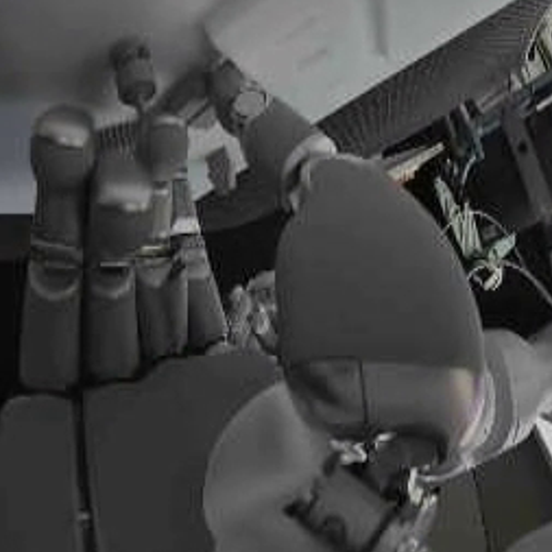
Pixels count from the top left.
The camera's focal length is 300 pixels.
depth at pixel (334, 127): 28.9 centimeters
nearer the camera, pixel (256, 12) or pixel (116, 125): Pixel (256, 12)
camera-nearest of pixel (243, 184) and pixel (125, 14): Pixel (125, 14)
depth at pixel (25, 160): 10.2 centimeters
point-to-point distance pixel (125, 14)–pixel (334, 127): 25.7 centimeters
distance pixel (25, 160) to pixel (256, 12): 12.2 centimeters
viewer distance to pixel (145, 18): 6.9 centimeters
